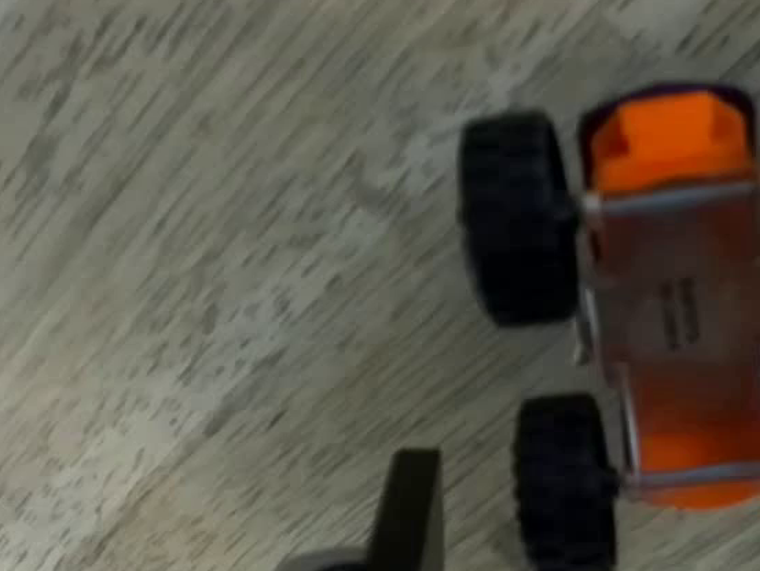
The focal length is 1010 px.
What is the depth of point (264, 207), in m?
0.170
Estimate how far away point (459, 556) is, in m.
0.203
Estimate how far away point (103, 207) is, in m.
0.174
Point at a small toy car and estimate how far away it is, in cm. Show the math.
Location: (676, 281)
Edges: (678, 83), (727, 506)
Span in the image = √((727 - 678)² + (506 - 83)²) = 426 px
Real span ≈ 5.9 cm
Depth = focal length × real span / span in the image = 1010 × 5.9 / 426 = 14.0 cm
